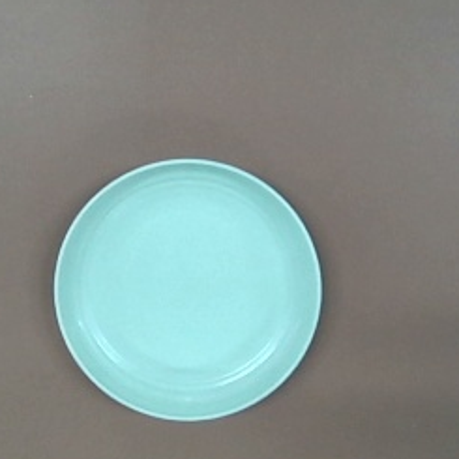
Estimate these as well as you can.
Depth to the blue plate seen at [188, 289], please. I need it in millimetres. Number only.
559
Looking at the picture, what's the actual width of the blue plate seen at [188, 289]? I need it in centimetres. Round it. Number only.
20
